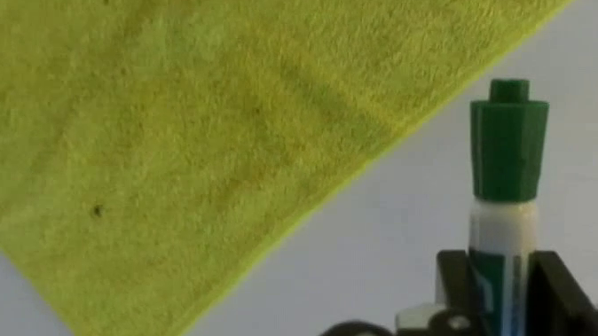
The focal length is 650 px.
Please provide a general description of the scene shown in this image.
A yellow-green cloth lies across a pale, plain surface and fills much of the upper left of the view. On the right, a dark gripper holds a green and white marker-like object. Part of the gripper's mechanism is visible along the bottom edge.
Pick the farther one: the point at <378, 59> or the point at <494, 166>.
point at <378, 59>
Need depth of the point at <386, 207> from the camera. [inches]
13.3
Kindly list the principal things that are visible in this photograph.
Cloth, marker-like object, gripper, pale surface
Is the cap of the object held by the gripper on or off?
The green cap is on the object.
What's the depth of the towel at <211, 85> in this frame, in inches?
13.9
